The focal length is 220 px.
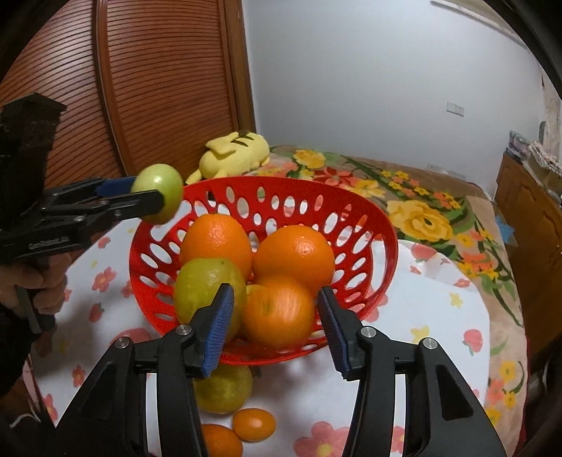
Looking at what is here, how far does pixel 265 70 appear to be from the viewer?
170.1 centimetres

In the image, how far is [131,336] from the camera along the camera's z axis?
0.663 ft

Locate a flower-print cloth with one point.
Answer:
(459, 325)

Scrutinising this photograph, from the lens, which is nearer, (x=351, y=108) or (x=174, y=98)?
(x=174, y=98)

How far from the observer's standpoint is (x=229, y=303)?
0.353 feet

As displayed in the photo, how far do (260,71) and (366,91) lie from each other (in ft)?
3.449

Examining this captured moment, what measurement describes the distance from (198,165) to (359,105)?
4.806ft

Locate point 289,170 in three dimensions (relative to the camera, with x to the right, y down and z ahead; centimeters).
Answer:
(7.5, -33.0, 111.3)

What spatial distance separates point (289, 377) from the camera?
0.172m

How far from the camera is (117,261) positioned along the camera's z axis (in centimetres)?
30.6

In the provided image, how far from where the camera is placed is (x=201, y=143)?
3.236 feet

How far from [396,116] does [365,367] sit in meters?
2.001

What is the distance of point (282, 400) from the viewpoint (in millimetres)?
154

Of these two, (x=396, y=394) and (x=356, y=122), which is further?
(x=356, y=122)

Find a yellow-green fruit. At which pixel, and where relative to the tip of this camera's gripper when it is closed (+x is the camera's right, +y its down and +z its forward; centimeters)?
(204, 285), offset (-4.8, -0.2, 0.6)

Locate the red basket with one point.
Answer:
(383, 243)

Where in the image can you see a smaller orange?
(281, 311)

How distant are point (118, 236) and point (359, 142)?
1.989m

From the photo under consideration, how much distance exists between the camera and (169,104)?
742 millimetres

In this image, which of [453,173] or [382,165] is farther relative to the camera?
[453,173]

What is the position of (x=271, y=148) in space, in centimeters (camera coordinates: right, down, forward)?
(-2.6, -52.9, 129.2)

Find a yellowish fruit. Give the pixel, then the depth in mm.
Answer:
(225, 390), 117 mm
